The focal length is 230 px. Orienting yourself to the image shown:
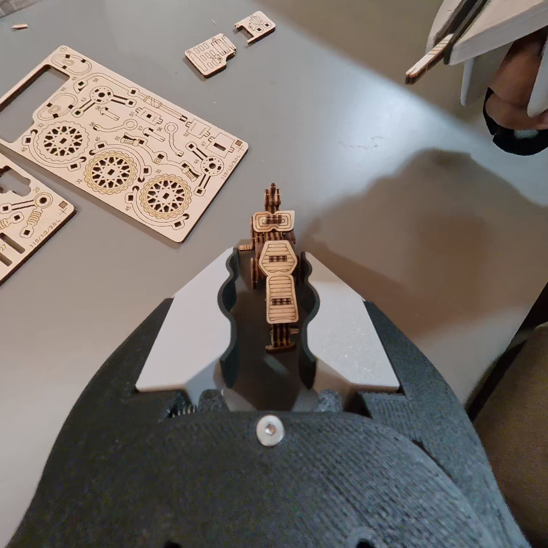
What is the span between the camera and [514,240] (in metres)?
0.173

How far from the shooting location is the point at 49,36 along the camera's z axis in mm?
179

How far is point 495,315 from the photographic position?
0.521ft

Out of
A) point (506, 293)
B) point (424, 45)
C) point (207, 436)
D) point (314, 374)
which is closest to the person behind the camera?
point (207, 436)

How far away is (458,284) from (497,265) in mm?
36

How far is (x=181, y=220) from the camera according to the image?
0.505 feet

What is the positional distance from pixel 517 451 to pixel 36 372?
10.41 inches

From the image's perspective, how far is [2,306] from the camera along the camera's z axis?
136mm

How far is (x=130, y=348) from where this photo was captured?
0.072 metres

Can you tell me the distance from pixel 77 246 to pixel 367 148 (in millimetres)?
218

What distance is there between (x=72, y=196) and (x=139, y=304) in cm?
8.9

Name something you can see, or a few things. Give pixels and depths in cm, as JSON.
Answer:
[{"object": "part-built wooden model", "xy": [277, 273], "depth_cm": 11.4}, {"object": "thin wooden strip", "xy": [427, 60], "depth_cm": 7.1}, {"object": "grey tabletop", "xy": [370, 192], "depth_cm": 17.3}]

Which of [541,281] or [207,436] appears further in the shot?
[541,281]

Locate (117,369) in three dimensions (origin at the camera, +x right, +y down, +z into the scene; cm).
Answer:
(-4.5, 2.8, 6.6)

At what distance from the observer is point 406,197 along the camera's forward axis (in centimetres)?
17.4

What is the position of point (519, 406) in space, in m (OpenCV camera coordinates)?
(0.139, 0.075, 0.130)

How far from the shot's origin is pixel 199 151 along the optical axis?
0.546 ft

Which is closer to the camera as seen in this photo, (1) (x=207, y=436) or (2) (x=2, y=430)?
(1) (x=207, y=436)
